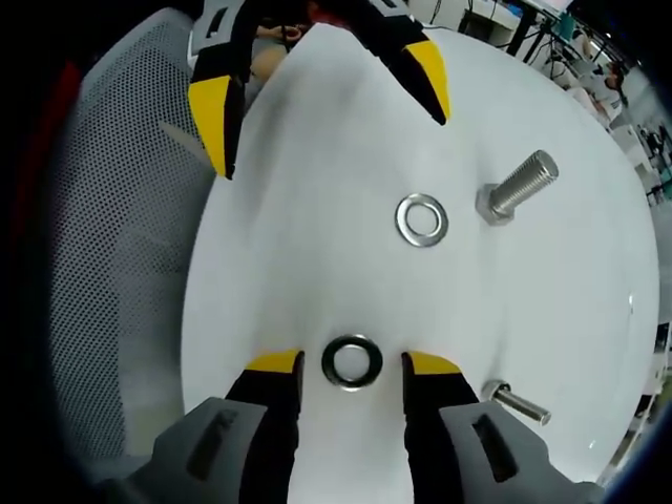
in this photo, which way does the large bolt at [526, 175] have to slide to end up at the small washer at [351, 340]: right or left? Left.
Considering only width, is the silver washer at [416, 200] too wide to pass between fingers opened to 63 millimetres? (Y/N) N.
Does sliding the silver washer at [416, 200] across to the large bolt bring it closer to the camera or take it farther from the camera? Closer.
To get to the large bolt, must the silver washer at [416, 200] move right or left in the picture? Right.
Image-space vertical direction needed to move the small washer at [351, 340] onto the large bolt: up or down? Up.
